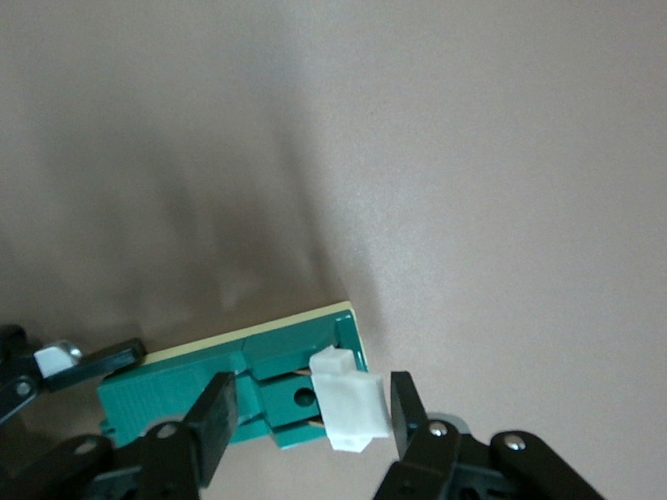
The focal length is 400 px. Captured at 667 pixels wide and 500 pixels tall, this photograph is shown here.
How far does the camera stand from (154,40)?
188 mm

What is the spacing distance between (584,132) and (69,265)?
27.1cm

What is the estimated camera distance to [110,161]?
19.2 centimetres

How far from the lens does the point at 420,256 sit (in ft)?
0.690

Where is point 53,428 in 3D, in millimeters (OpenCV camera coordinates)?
(-145, 91, 205)

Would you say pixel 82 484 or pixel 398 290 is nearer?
pixel 82 484

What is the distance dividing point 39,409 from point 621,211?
1.059 feet

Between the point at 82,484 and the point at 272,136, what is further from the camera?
the point at 272,136

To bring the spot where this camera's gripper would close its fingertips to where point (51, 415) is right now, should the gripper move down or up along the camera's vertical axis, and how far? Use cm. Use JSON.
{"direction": "down", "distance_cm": 2.4}

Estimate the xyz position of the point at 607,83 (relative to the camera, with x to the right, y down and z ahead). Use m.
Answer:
(0.141, -0.087, 0.208)

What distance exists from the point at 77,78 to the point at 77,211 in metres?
0.062

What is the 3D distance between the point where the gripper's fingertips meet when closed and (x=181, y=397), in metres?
0.060

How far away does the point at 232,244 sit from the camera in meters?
0.201

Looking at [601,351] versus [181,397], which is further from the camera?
[601,351]

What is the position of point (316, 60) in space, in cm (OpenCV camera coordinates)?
(-1.0, -9.3, 19.5)

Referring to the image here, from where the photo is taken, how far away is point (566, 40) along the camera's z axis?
204 mm

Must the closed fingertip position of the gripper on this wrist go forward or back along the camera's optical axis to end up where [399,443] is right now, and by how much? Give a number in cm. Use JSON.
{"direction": "back", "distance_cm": 3.4}

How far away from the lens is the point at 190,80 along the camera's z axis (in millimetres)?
191

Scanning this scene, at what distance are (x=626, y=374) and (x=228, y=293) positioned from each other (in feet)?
0.745

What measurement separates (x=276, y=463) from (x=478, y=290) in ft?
0.471

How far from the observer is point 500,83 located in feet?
0.667

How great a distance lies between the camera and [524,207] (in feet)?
0.695

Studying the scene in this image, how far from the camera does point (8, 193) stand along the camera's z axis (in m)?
0.190

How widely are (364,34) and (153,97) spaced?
0.347 feet

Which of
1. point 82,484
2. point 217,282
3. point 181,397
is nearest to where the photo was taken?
point 82,484

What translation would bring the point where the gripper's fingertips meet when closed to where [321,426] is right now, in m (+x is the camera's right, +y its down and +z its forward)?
(0.005, 0.013, 0.003)

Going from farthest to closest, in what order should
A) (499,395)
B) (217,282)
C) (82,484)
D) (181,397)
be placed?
1. (499,395)
2. (217,282)
3. (181,397)
4. (82,484)
